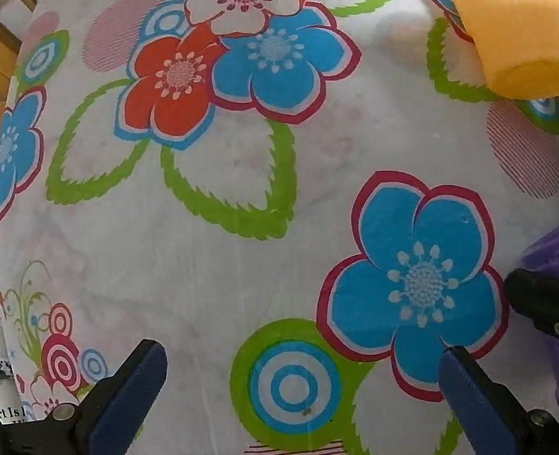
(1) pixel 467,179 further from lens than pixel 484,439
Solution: yep
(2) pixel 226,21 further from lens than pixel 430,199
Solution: yep
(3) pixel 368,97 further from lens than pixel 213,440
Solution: yep
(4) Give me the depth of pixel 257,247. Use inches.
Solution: 5.1 inches
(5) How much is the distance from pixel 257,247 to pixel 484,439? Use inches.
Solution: 4.1 inches
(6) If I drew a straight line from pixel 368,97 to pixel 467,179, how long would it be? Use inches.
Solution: 2.3 inches
